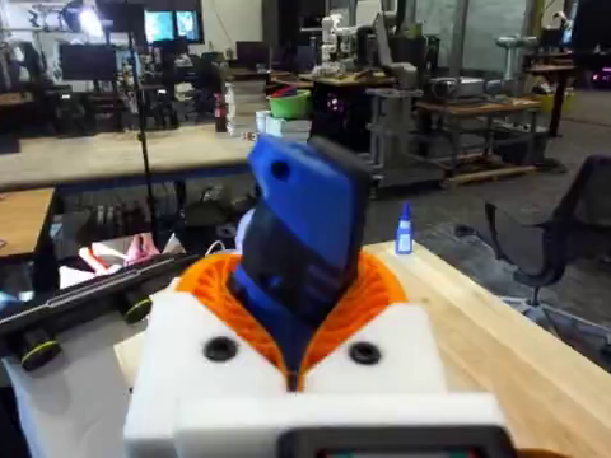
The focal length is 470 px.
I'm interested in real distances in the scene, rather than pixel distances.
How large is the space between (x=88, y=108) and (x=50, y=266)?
1.616m

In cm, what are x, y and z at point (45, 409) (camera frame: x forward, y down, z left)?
(23.1, 9.2, 13.2)

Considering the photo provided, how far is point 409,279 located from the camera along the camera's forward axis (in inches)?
35.93

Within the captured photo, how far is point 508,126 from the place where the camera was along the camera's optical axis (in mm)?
4581

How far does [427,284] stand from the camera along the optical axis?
89.3 cm

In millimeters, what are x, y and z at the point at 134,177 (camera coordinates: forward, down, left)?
(2031, -229, 761)

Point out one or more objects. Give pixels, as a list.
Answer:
- screwdriver (302,235)

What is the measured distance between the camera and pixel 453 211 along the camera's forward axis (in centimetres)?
344.3

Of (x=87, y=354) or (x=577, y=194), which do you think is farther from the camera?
(x=577, y=194)

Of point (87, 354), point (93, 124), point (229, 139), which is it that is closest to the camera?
point (87, 354)

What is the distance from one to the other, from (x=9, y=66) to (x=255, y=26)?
2556 mm

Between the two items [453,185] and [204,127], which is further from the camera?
[453,185]

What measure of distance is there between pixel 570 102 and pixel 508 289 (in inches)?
168.19

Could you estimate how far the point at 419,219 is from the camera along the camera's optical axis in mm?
3294

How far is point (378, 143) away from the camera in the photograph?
3885mm

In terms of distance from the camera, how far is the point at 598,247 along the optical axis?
1.813 metres

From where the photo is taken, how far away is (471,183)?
408.7cm

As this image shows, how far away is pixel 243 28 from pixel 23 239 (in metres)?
4.424
